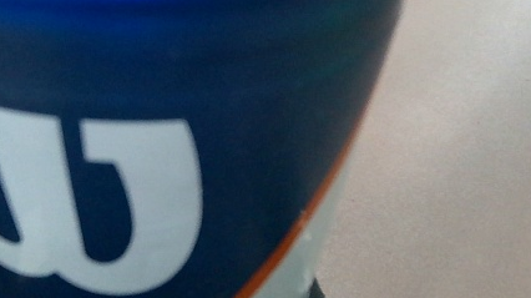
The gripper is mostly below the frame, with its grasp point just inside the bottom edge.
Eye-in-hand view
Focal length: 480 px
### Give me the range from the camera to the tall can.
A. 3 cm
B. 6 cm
B.

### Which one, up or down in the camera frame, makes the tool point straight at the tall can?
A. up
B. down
A.

